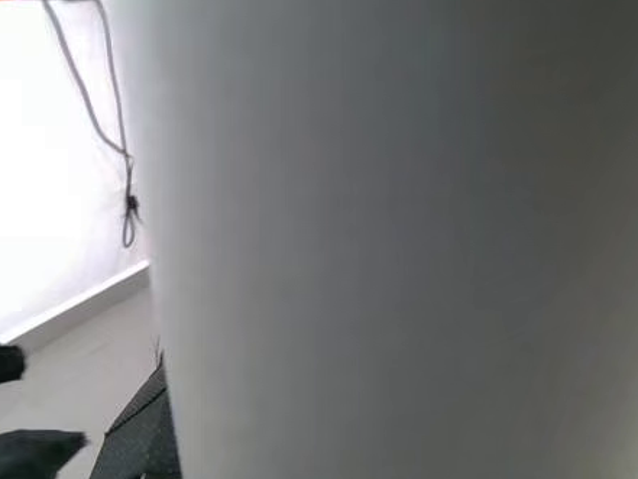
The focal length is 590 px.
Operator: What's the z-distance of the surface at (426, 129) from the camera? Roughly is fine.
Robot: approximately 2 inches
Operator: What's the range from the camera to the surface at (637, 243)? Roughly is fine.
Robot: approximately 2 inches
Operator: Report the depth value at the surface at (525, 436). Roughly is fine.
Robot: approximately 2 inches
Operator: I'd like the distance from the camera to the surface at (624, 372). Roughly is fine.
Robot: approximately 2 inches
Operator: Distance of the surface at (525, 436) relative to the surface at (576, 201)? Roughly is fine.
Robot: approximately 1 inch
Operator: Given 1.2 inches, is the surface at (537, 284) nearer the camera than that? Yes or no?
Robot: no
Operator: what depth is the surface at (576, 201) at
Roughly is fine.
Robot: approximately 2 inches
